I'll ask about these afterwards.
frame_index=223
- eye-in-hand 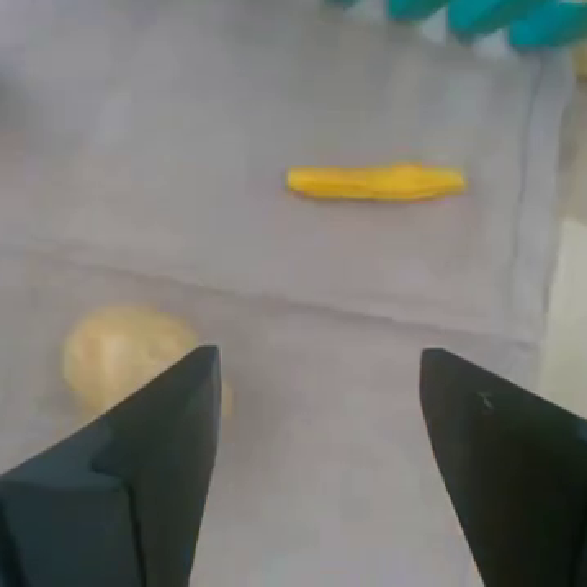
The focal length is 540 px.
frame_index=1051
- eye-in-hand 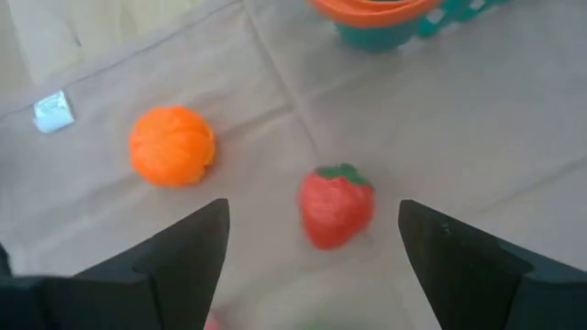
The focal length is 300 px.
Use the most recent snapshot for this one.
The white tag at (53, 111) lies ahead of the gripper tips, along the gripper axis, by 13.3 centimeters.
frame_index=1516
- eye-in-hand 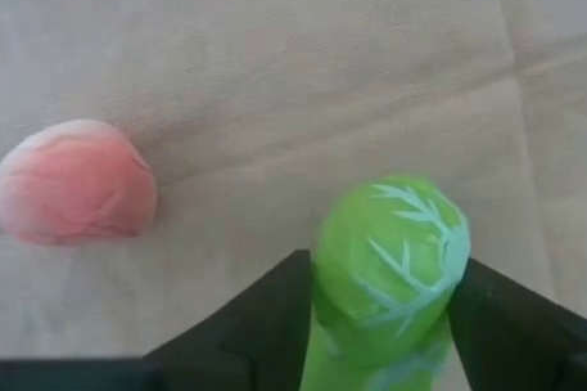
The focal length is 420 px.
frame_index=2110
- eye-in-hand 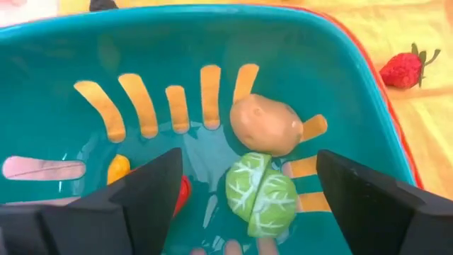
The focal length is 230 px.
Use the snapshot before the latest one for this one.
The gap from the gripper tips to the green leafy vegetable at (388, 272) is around 1.9 centimeters.
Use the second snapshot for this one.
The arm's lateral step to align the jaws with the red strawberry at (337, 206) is 1.2 centimeters to the right.
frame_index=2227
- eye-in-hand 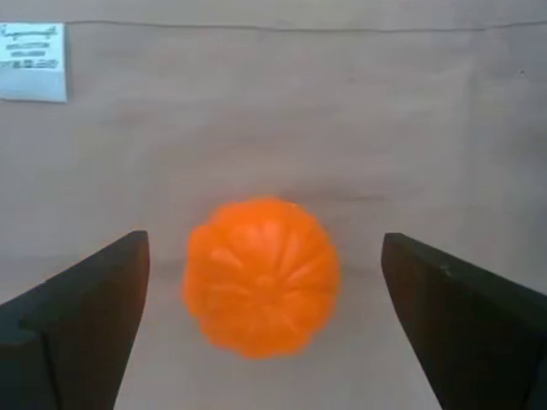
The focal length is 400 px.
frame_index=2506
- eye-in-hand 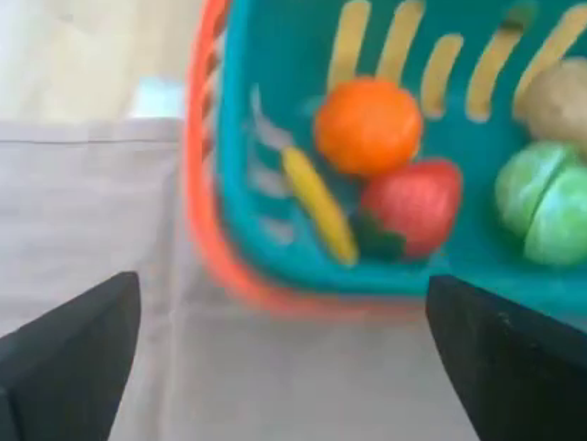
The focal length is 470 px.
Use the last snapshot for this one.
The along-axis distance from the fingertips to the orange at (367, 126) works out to 11.5 centimeters.
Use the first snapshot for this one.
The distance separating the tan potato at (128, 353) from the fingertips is 7.4 centimeters.
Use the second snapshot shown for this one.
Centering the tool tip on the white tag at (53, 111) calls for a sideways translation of 19.7 centimeters to the left.
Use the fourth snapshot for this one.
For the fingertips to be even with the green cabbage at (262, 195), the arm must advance 3.9 centimeters.
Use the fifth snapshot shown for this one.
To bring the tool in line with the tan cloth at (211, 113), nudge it left.
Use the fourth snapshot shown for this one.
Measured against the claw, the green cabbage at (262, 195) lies right.
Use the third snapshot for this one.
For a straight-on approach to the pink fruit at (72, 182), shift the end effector 6.9 centimeters to the left and 2.8 centimeters up.
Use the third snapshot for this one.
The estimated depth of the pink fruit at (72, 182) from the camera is 8.9 centimeters.
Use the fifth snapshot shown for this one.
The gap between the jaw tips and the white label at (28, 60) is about 11.3 centimeters.
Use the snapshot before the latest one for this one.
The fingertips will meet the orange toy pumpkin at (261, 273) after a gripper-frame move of 0.3 centimeters to the left, 0.7 centimeters down and 0.3 centimeters forward.
